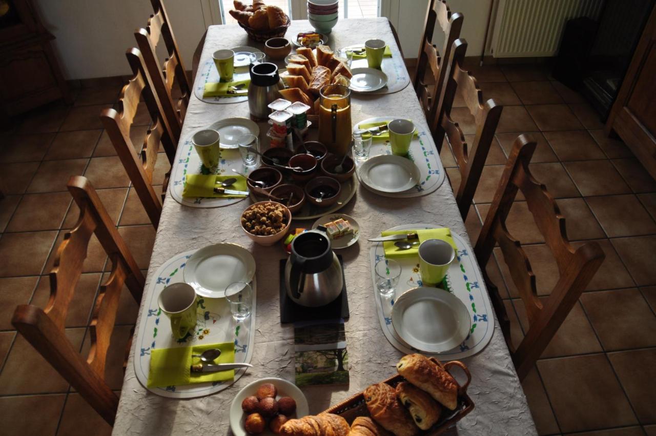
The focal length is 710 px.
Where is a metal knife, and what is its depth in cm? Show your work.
Location: (217, 367)
Opposite edges: (189, 368), (252, 365)
Apparent span = √((252 - 189)² + (368 - 365)²) = 63 px
Real span ≈ 14.1 cm
Depth = focal length · real span / apparent span = 710 · 14.1 / 63 = 158.9 cm
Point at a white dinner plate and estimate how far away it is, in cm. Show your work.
Location: (430, 319)
Opposite edges: (391, 309), (468, 329)
Apparent span = √((468 - 391)² + (329 - 309)²) = 80 px
Real span ≈ 18.9 cm
Depth = focal length · real span / apparent span = 710 · 18.9 / 80 = 167.7 cm
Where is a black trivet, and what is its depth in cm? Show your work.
Location: (311, 312)
Opposite edges: (280, 302), (348, 304)
Apparent span = √((348 - 280)² + (304 - 302)²) = 68 px
Real span ≈ 16.3 cm
Depth = focal length · real span / apparent span = 710 · 16.3 / 68 = 170.2 cm
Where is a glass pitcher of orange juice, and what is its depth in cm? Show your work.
Location: (335, 118)
Opposite edges: (334, 84), (336, 154)
Apparent span = √((336 - 334)² + (154 - 84)²) = 70 px
Real span ≈ 20.7 cm
Depth = focal length · real span / apparent span = 710 · 20.7 / 70 = 210.0 cm
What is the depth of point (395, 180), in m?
2.075
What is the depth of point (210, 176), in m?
2.097
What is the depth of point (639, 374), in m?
2.434
